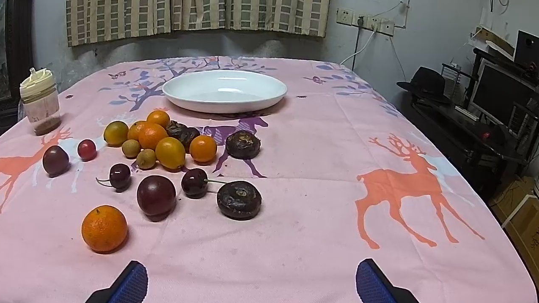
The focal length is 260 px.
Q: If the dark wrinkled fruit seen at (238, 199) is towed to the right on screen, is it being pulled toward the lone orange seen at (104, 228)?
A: no
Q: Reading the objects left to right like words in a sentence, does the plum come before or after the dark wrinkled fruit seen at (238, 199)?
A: before
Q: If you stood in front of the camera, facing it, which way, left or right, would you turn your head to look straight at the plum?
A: right
